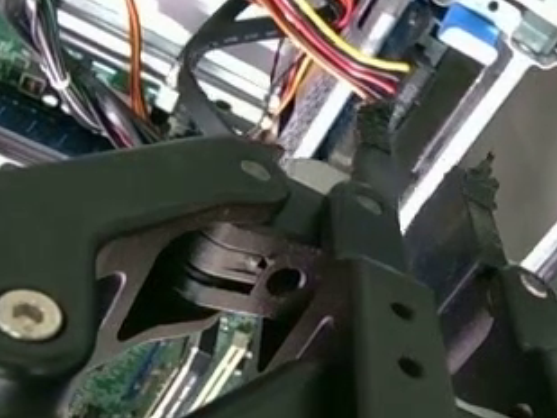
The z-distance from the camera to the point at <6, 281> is 2.9 inches.
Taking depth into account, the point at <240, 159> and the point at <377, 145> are 1.5 inches apart.
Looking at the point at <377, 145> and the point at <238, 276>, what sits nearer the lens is the point at <238, 276>.
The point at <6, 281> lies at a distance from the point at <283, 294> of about 1.9 inches.
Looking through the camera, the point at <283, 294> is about 4.5 inches away.
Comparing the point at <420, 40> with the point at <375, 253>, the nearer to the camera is the point at <375, 253>.
